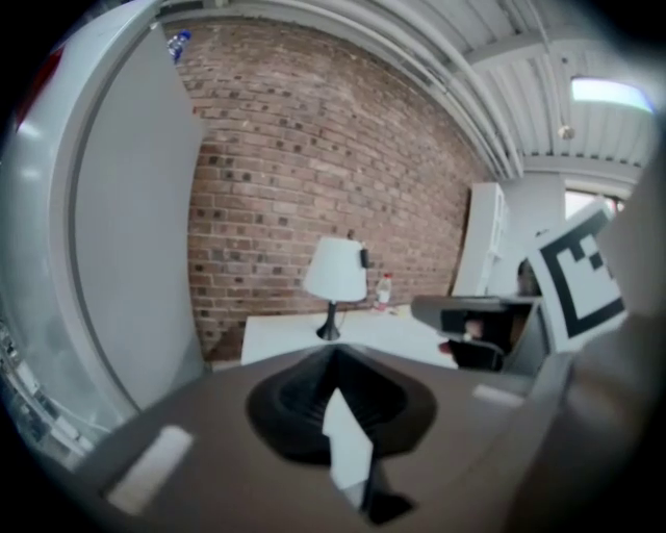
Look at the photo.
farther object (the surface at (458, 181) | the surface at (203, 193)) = the surface at (458, 181)
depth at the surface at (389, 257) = 993 mm
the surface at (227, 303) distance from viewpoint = 658 mm
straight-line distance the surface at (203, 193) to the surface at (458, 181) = 1909 mm
